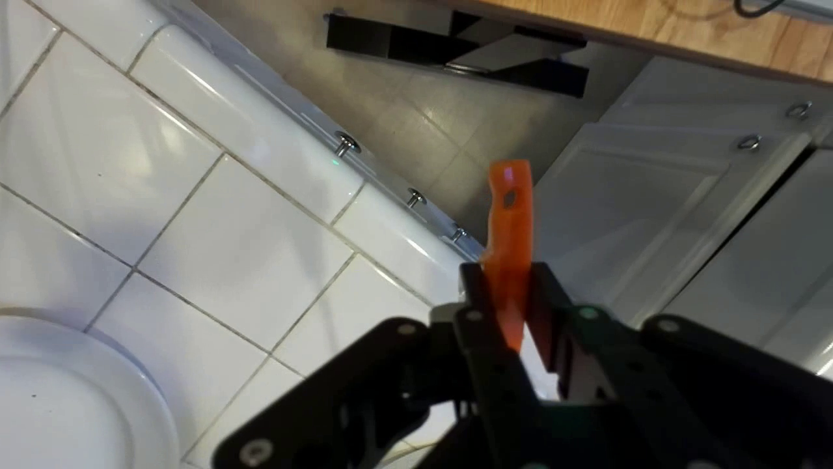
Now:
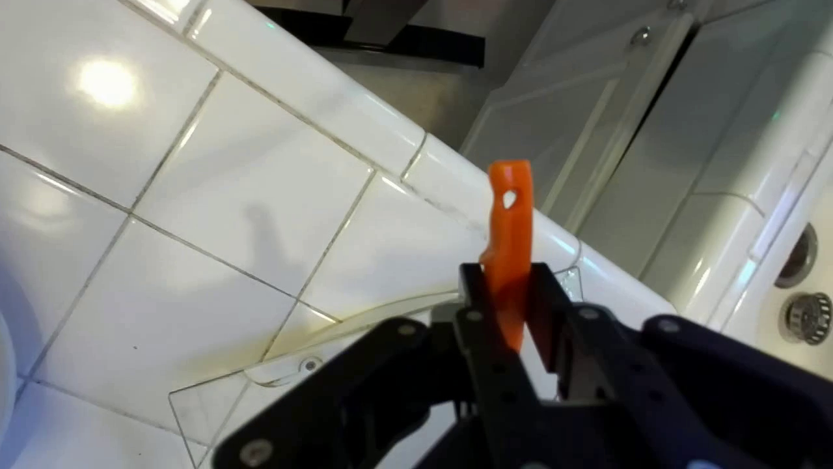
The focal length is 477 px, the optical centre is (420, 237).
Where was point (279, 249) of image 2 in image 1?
hidden
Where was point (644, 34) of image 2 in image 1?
[754, 143]
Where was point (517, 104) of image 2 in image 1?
[608, 154]
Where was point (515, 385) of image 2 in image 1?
on the gripper
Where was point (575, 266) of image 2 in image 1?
hidden
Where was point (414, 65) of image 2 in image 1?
[511, 86]
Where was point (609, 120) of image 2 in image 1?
[697, 222]
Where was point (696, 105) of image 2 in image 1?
[789, 245]
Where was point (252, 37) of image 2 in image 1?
[385, 228]
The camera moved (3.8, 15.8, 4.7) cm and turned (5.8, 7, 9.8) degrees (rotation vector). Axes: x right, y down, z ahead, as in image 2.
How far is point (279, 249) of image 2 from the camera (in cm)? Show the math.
Same point in image 1: hidden, so can't triangulate
Depth by eye ≈ 30.9 cm
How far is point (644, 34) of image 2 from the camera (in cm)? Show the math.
Same point in image 1: (754, 143)
Lens distortion: small
With the camera's turn undone = (754, 143) rotated by (-5.8, -7, -9.8) degrees = (654, 151)
Disparity in y = 151 - 34 = 117 px
Pixels from centre = 151 - 237 = -86 px
Depth = (focal length · move down - pixels from centre · move ahead) / disparity = (477 · 15.8 - (-86) · 4.7) / 117 = (7536.6 - (-404.2)) / 117 = 7940.8 / 117 = 67.9 cm
